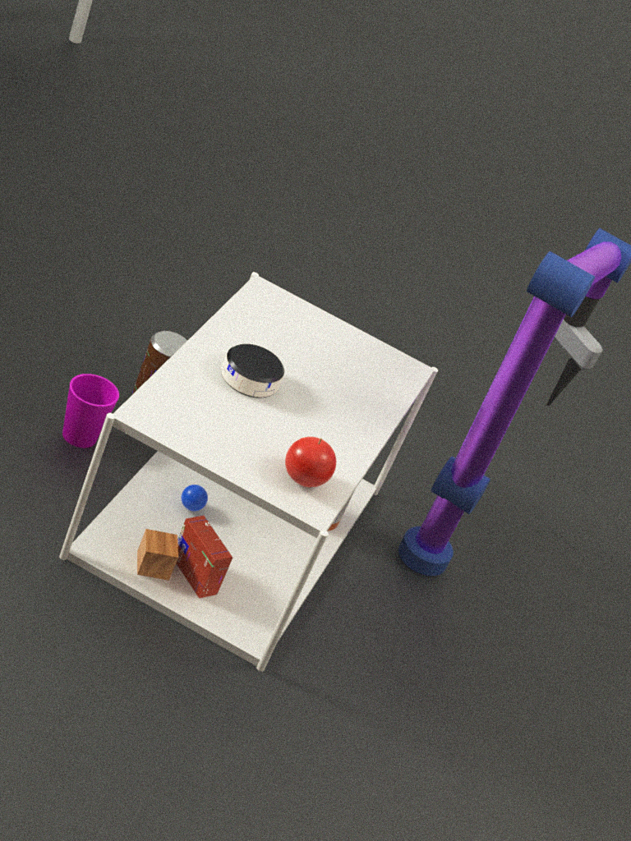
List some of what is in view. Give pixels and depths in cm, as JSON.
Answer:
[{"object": "cube", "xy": [157, 554], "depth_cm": 209.3}, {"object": "can", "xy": [252, 370], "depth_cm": 208.8}]

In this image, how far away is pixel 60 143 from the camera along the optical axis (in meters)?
3.003

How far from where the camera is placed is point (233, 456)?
1.984 m

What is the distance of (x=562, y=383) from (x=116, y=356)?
74.2cm

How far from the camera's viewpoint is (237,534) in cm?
225.2

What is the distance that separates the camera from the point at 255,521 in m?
2.289

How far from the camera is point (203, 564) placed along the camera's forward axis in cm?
210.0

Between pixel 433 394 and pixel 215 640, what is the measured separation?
83.9 centimetres

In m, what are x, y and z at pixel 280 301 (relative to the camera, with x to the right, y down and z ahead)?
(-0.053, -0.182, 2.319)

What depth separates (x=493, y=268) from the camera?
3219 mm

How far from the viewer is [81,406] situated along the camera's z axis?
88.48 inches

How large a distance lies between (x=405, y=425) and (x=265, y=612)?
413mm

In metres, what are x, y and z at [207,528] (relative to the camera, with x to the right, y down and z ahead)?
(-0.151, 0.151, 2.121)

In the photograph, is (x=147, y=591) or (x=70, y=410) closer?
(x=147, y=591)

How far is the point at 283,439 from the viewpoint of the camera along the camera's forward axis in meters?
2.049

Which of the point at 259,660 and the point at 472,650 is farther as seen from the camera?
the point at 472,650

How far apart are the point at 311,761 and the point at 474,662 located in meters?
0.362
